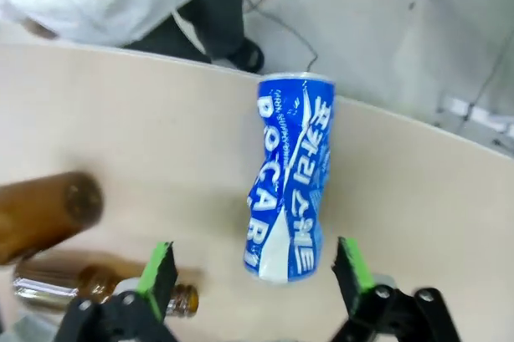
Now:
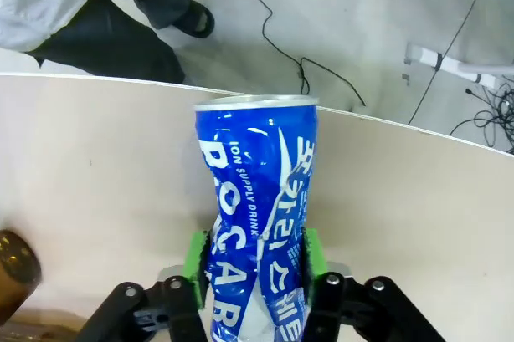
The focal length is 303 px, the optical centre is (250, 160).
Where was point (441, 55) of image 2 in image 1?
[472, 106]
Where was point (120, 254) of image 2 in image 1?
[179, 199]
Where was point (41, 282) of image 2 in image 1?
[98, 222]
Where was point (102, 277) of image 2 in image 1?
[158, 219]
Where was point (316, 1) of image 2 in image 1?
[358, 48]
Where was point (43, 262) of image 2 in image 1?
[107, 204]
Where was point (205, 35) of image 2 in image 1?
[255, 70]
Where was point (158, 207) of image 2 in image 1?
[218, 162]
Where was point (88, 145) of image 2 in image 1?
[172, 111]
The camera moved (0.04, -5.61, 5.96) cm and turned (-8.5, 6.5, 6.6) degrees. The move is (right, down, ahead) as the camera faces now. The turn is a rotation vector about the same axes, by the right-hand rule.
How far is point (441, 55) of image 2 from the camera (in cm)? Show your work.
Same point in image 1: (472, 106)
Lens distortion: too large to triangulate
Depth by eye ≈ 95.9 cm
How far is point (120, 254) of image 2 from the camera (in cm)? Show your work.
Same point in image 1: (179, 199)
Lens distortion: too large to triangulate
Depth by eye ≈ 17.6 cm
